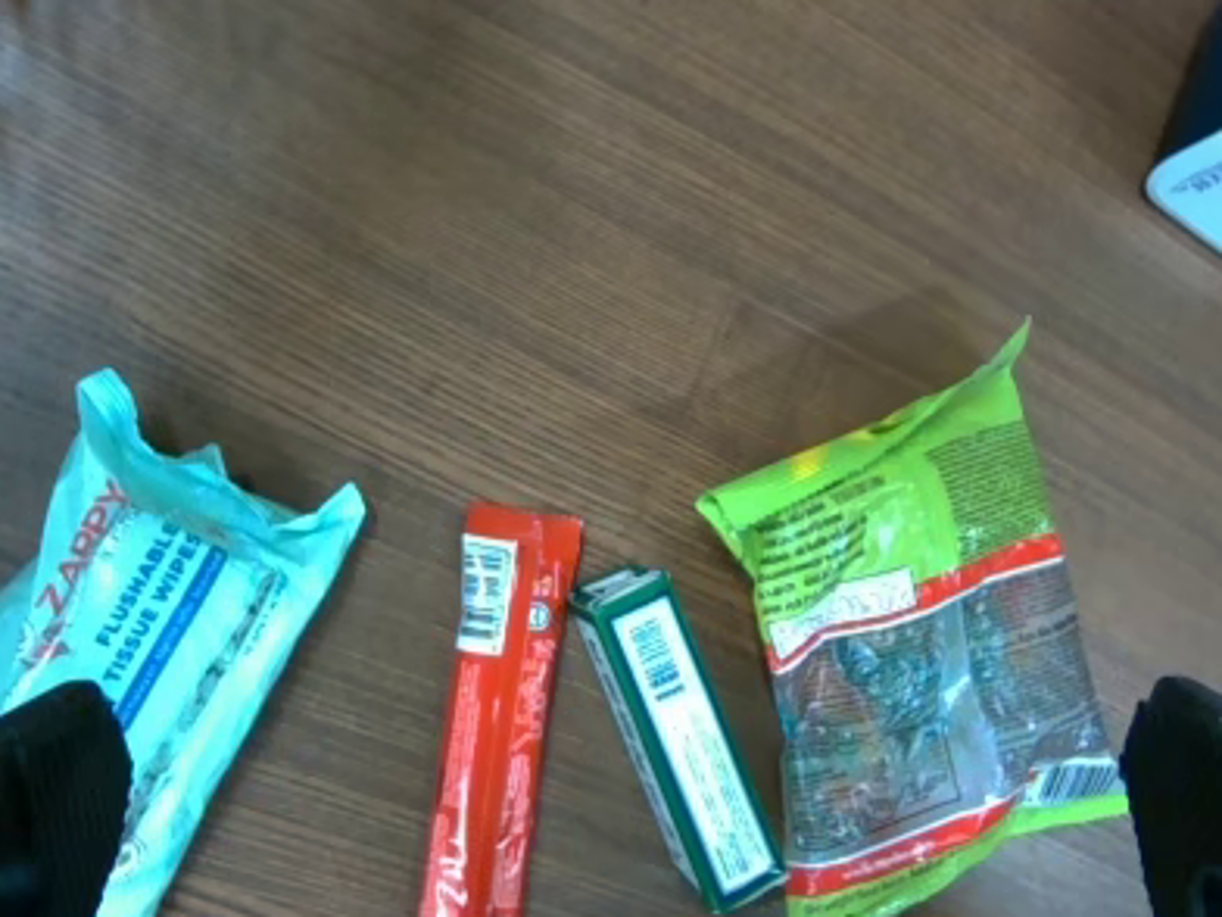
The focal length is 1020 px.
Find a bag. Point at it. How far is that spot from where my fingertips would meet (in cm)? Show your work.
Where the fingertips would meet: at (621, 738), depth ≈ 9.5 cm
Bag: at (890, 534), depth ≈ 30.4 cm
Ahead = object depth − fingertip depth = 30.4 − 9.5 = 20.9 cm
Right of the fingertips ≈ 7.9 cm
Down from the fingertips ≈ 1.3 cm
Distance = √(ahead² + right² + down²) = √(20.9² + 7.9² + 1.3²) = 22.4 cm
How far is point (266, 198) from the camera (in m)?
0.290
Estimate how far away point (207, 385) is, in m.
0.279
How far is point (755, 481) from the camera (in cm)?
30.1
